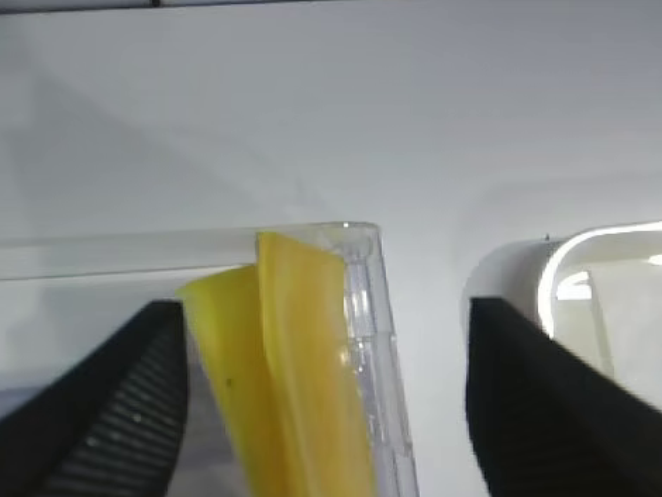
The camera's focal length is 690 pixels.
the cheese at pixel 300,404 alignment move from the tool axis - left by 0.3 in; down by 2.0 in
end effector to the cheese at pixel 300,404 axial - 1.9 in
